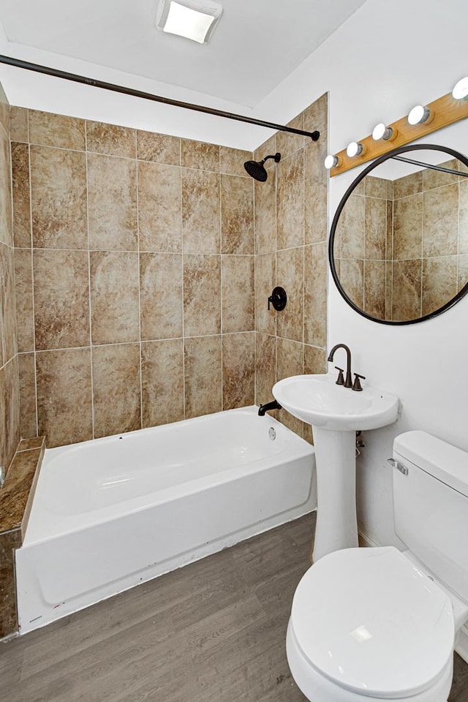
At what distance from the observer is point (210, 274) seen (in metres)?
2.59

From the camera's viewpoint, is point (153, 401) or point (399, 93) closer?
point (399, 93)

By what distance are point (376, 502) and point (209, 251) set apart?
6.32ft

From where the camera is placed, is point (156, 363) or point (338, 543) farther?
point (156, 363)

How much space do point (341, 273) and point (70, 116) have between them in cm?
185

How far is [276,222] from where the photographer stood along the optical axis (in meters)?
2.43

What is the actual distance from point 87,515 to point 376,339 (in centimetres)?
157

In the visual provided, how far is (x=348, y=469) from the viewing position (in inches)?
65.9

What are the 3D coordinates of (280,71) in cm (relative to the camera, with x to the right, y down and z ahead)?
(29, -174, 217)

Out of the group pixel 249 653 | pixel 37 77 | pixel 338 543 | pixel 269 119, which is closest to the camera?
pixel 249 653

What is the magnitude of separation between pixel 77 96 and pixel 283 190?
54.0 inches

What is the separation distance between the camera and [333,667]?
0.85 metres

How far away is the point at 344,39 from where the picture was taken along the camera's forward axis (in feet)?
5.80

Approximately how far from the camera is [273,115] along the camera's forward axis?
238cm

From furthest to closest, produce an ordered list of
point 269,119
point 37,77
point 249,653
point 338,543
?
point 269,119 → point 37,77 → point 338,543 → point 249,653

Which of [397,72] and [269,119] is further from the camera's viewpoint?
[269,119]

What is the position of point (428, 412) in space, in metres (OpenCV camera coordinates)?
(0.82, 0.26, 1.47)

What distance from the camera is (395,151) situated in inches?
60.0

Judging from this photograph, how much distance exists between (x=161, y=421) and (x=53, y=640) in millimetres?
1334

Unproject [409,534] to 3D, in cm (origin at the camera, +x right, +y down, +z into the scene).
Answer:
(64, 67, 127)

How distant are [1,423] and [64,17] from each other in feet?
6.69

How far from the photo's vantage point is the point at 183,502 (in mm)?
1683

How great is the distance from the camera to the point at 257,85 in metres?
2.32
